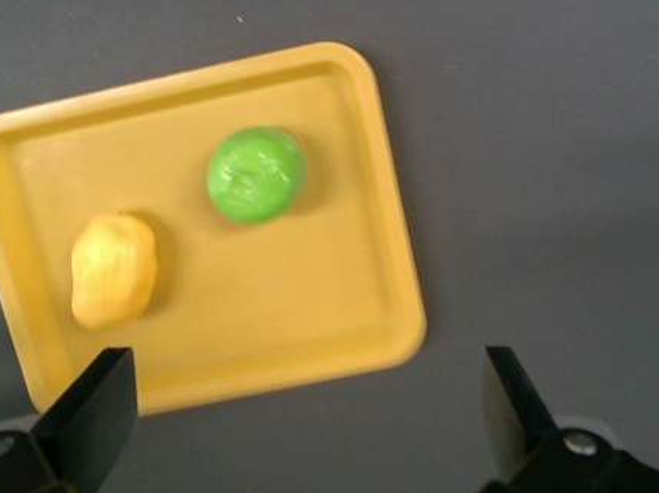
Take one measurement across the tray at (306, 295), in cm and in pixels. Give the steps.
Physical span ≈ 25.9 cm
Edge pixels: (157, 79), (227, 397)
Apparent span = √((227 - 157)² + (397 - 79)²) = 326 px
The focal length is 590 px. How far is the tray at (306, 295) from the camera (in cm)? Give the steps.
Depth = focal length × physical span / apparent span = 590 × 25.9 / 326 = 46.9 cm
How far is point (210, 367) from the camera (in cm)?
49.6
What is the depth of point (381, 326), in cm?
49.3
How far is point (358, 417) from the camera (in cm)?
51.6
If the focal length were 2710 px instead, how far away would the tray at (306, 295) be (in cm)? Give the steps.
Depth = focal length × physical span / apparent span = 2710 × 25.9 / 326 = 215.3 cm
